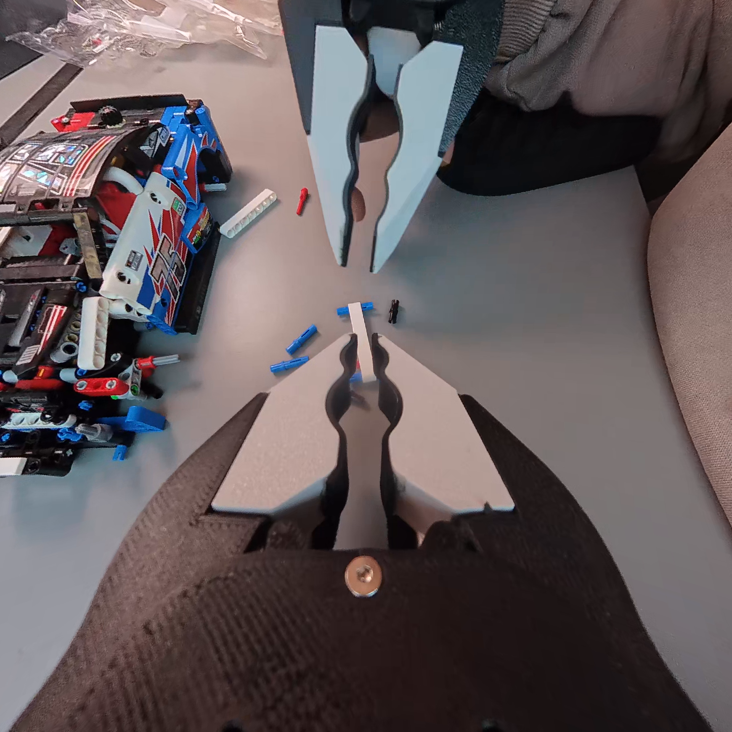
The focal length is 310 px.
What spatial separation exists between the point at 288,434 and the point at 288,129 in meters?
0.329

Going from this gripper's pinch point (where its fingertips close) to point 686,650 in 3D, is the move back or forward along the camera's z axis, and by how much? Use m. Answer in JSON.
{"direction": "back", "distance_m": 0.028}

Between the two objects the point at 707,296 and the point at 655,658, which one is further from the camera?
the point at 707,296

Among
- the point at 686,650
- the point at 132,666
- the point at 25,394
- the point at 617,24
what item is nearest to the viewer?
the point at 132,666

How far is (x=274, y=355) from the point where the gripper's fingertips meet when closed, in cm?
7.2

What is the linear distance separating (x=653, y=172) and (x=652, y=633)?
0.323m

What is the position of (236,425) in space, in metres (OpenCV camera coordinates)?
(-0.035, 0.016, 0.084)

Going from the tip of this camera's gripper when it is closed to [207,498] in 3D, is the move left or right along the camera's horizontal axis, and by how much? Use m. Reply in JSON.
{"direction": "left", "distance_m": 0.034}

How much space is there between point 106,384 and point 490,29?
24.4cm

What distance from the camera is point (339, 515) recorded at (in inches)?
5.97

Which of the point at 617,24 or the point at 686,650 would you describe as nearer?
the point at 686,650

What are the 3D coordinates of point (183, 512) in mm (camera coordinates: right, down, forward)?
(-37, 30, 63)

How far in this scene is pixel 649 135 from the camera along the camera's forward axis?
0.241m

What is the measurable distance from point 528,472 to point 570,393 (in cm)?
12.8

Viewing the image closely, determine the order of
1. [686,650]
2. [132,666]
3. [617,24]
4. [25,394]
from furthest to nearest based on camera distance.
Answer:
1. [617,24]
2. [25,394]
3. [686,650]
4. [132,666]

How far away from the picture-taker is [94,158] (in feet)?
0.562

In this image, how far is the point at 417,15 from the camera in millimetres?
131

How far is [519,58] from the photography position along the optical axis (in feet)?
0.714

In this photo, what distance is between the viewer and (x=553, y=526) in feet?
0.201

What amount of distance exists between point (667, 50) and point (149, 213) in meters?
0.364

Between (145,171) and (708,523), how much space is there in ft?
1.190

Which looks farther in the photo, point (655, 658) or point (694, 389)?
point (694, 389)

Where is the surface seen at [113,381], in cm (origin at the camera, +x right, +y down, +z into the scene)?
(-13.4, 0.8, 16.3)

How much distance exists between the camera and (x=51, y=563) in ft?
0.497

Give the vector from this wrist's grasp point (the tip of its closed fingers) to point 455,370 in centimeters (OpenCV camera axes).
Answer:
(5.3, 1.7, 3.0)

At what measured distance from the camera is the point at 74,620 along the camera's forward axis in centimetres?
14.1

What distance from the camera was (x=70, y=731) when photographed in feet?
0.119
